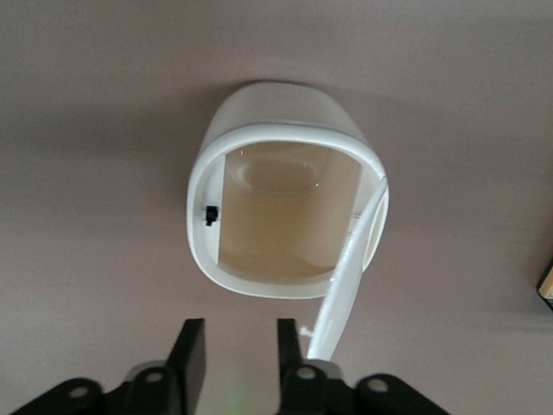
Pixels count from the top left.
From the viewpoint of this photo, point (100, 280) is 48 cm away.
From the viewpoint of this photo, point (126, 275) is 47 cm away.
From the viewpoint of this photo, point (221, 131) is 26 cm away.
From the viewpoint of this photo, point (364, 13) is 33 cm away.
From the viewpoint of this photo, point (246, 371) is 57 cm away.
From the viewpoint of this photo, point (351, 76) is 36 cm away.
